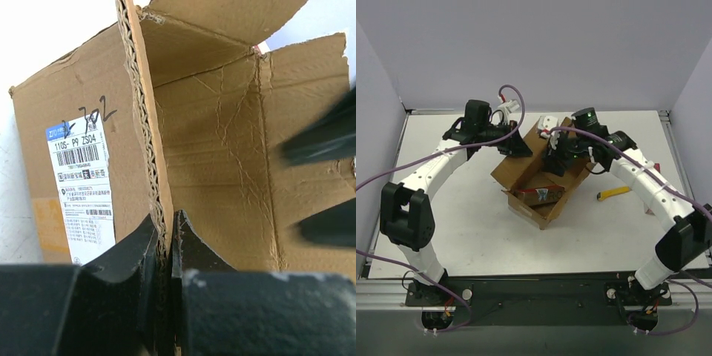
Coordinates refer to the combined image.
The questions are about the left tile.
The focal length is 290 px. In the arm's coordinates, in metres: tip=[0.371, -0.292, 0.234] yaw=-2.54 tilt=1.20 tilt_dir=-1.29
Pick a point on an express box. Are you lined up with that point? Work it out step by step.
Express box: at (240, 148)
Going straight down, the gripper lands at: (110, 220)
Offset right in the picture ≈ 0.122 m
Offset up in the picture ≈ 0.074 m
Picture right, in the arm's axes = (cos(yaw), sin(yaw)) = (cos(-2.54), sin(-2.54)) = (-0.824, -0.566)
Picture up, in the arm's axes = (-sin(yaw), cos(yaw)) = (0.566, -0.824)
Move = offset right · picture right + offset up · picture up = 0.122 · (-0.824, -0.566) + 0.074 · (0.566, -0.824) = (-0.059, -0.130) m
Target = tip + move = (0.371, -0.292) + (-0.059, -0.130) = (0.312, -0.422) m
Length of the move = √((-0.059)² + (-0.130)²) = 0.143 m
Lined up (within 0.02 m)? 0.143 ≥ 0.02, so no
